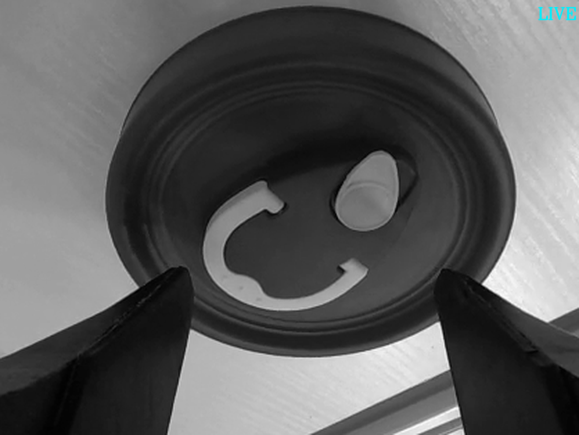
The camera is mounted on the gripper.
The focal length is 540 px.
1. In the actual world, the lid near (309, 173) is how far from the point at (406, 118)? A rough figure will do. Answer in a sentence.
The distance separating the lid near (309, 173) and the point at (406, 118) is roughly 3 centimeters.
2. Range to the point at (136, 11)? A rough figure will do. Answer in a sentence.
The distance from the camera to the point at (136, 11) is 13 centimeters.
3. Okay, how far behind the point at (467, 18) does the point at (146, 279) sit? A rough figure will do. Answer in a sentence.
The range offset of the point at (146, 279) beyond the point at (467, 18) is 4 centimeters.
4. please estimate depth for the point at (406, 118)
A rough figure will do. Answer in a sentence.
In this image, the depth of the point at (406, 118) is roughly 13 centimeters.
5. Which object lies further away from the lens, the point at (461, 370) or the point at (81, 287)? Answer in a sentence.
Given the point at (461, 370) and the point at (81, 287), the farther one from the lens is the point at (81, 287).
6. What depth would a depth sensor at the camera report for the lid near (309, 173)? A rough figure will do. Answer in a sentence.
The distance between the camera and the lid near (309, 173) comes out to 14 centimeters.
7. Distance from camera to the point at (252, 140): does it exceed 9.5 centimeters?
yes
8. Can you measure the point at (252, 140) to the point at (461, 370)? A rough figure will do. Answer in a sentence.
The Euclidean distance from the point at (252, 140) to the point at (461, 370) measures 7 centimeters.
